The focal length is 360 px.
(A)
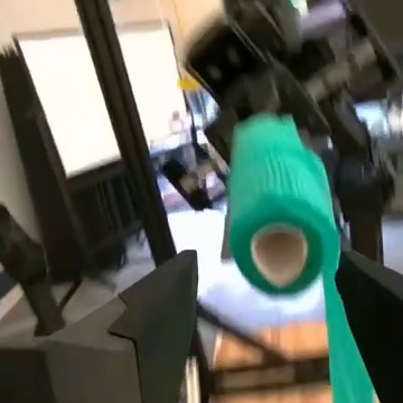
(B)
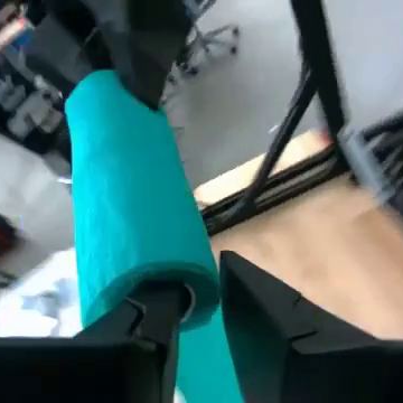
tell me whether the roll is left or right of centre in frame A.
Right.
